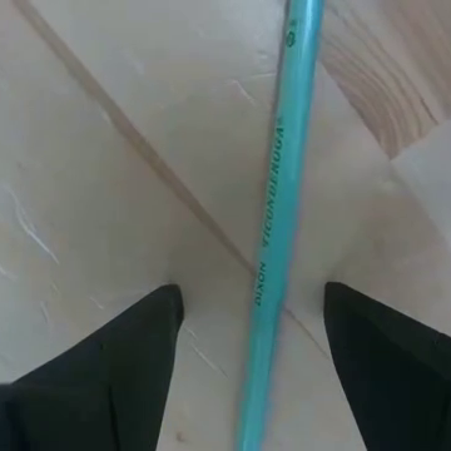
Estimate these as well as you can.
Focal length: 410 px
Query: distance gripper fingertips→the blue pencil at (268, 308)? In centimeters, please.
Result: 0.9 centimeters
